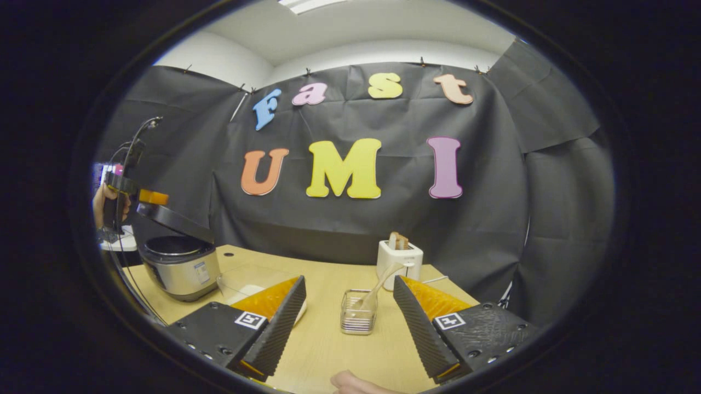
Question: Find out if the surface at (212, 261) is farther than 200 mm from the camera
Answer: Yes.

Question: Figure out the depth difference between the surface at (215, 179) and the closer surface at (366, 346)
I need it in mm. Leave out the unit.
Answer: 724

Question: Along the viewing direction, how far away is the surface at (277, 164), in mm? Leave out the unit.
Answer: 900

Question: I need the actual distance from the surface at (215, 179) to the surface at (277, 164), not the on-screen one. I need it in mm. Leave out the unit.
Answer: 547

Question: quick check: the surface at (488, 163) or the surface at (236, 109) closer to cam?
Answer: surface at (488, 163)

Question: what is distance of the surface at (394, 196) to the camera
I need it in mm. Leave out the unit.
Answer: 748

